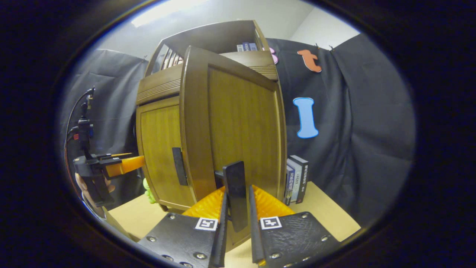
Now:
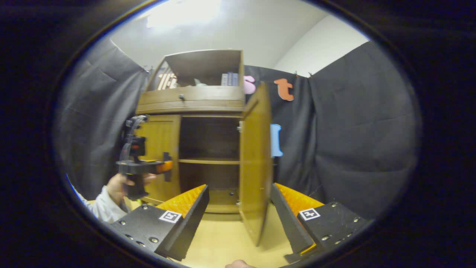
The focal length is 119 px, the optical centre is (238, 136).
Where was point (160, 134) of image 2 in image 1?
[166, 123]
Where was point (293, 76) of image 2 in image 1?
[314, 47]
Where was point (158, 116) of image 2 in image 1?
[162, 101]
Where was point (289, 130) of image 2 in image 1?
[323, 104]
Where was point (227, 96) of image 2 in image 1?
[250, 63]
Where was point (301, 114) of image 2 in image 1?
[333, 87]
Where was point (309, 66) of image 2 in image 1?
[328, 37]
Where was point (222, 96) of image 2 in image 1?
[244, 63]
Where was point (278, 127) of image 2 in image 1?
[311, 101]
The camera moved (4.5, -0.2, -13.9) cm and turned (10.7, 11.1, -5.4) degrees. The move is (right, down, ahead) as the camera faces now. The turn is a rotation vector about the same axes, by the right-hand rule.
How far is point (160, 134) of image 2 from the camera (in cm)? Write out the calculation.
In image 1: (166, 123)
Lens distortion: too large to triangulate
Depth by eye ≈ 42.3 cm
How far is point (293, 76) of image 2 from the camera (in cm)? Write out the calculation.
In image 1: (314, 47)
Lens distortion: too large to triangulate
Depth by eye ≈ 100.2 cm
